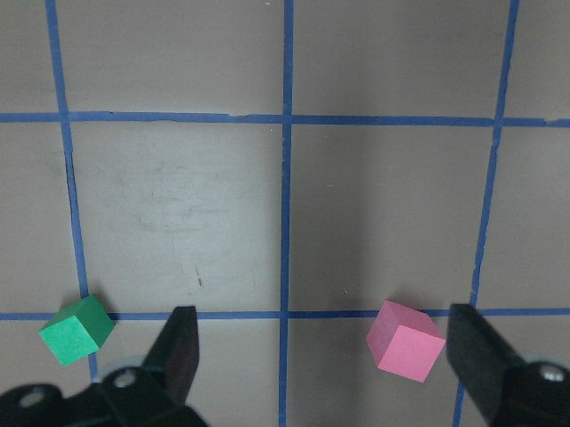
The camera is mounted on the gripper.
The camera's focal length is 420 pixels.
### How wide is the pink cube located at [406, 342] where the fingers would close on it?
8 cm

